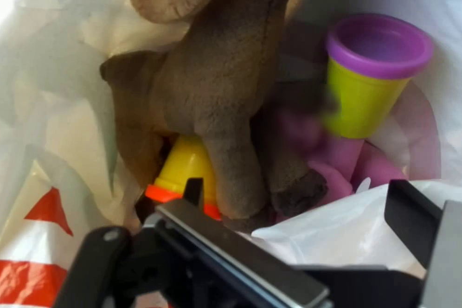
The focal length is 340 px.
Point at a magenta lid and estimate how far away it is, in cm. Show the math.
Position in the image: (377, 45)
Edge pixels: (332, 31), (427, 62)
Apparent size = sqrt((427 - 332)^2 + (62 - 31)^2) = 100 px
Real size ≈ 4.6 cm
Distance from the camera = focal length * real size / apparent size = 340 * 4.6 / 100 = 15.6 cm
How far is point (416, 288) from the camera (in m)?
0.09
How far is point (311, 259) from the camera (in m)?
0.17
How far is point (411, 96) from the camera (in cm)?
20.1
